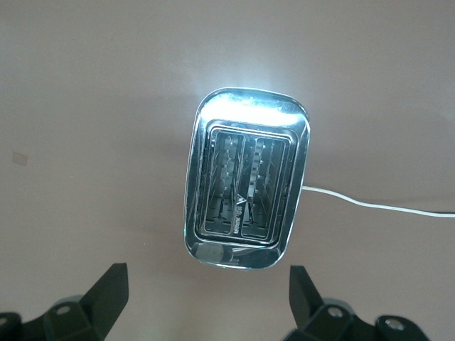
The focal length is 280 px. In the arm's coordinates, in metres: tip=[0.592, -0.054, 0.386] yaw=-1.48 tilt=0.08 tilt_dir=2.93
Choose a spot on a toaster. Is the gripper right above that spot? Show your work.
Toaster: at (245, 187)
Going straight down, the gripper lands at: (225, 172)
Gap right in the image ≈ 0.029 m
Gap up in the image ≈ -0.003 m
Image right, in the arm's axes = (cos(yaw), sin(yaw)) = (cos(-1.48), sin(-1.48)) = (0.091, -0.996)
Image up, in the arm's axes = (-sin(yaw), cos(yaw)) = (0.996, 0.091)
Move = gap right * image right + gap up * image up = 0.029 * (0.091, -0.996) + (-0.003) * (0.996, 0.091) = (0.000, -0.029) m
Goal = tip + move = (0.592, -0.054) + (0.000, -0.029) = (0.592, -0.083) m
Length of the move = sqrt(0.000^2 + (-0.029)^2) = 0.029 m
Lined up (within 0.02 m)? 0.029 >= 0.02, so no
